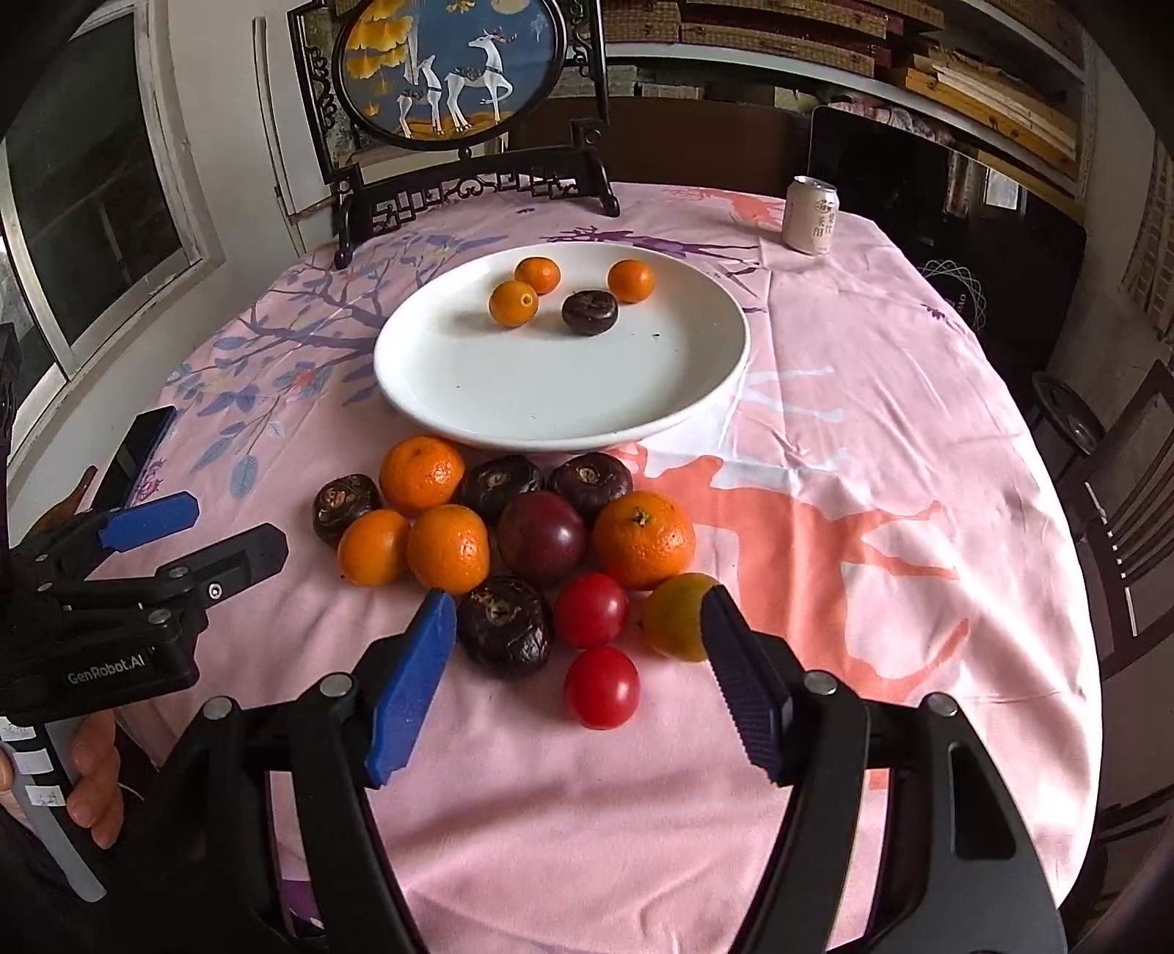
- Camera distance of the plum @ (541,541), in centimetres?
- 18.1 centimetres.
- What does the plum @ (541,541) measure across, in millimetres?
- 40 millimetres.
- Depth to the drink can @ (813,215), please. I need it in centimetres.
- 40.0 centimetres.
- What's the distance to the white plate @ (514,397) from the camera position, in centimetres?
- 27.8 centimetres.
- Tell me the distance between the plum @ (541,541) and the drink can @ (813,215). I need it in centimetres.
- 48.2 centimetres.
